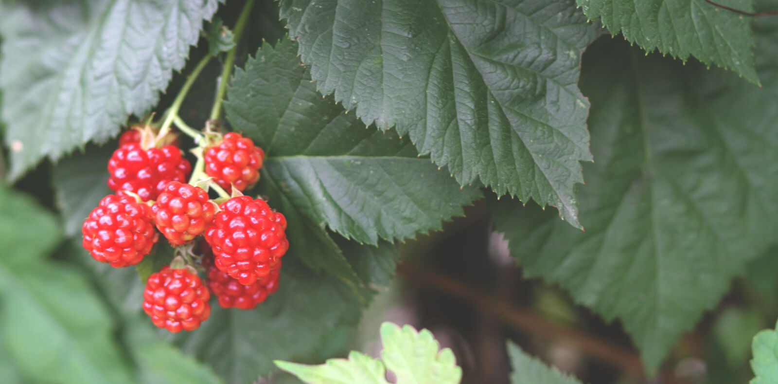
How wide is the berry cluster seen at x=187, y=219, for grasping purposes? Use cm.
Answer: 4 cm
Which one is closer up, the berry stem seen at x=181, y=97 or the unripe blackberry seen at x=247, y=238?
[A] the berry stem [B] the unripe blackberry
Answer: [B] the unripe blackberry
